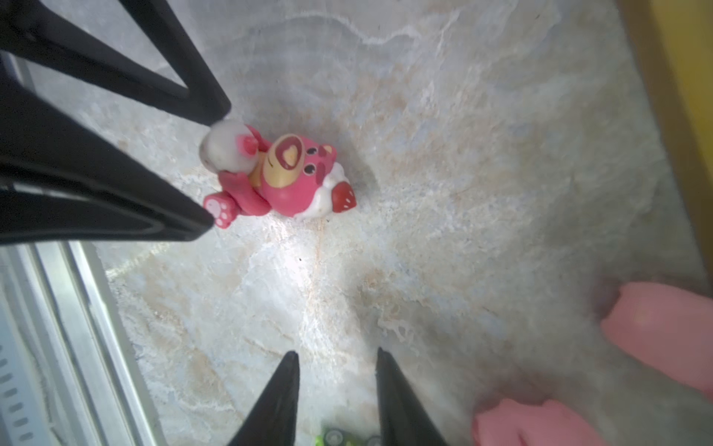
Query: Tell me which way, left or right, the TCP should go for the strawberry-capped bear.
Result: left
Query: Tell me whether the jaws would still fall short of the strawberry-capped bear once pushed 0.08 m along their axis.
Result: no
